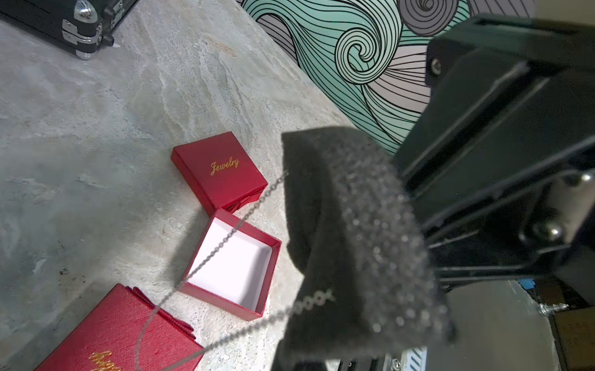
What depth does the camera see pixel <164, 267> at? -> ~25.7 cm
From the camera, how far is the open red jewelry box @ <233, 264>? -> ~29.6 cm
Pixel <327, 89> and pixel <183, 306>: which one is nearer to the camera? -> pixel <183, 306>
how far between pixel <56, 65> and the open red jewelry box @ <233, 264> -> ~28.0 cm
